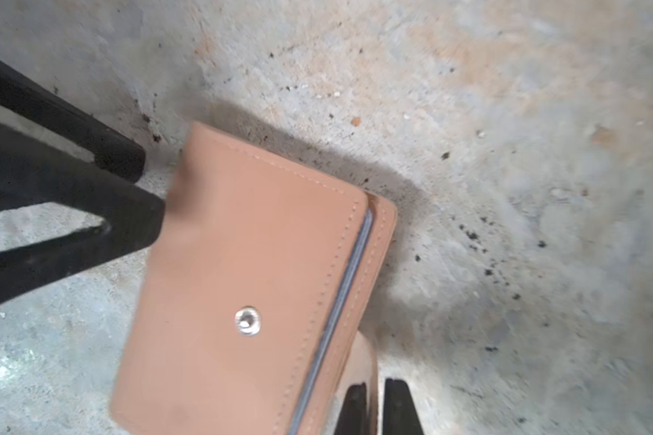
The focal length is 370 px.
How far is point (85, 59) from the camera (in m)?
0.159
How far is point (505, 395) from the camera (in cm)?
13.8
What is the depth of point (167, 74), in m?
0.154
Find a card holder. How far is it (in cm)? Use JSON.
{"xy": [239, 294], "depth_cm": 12.7}
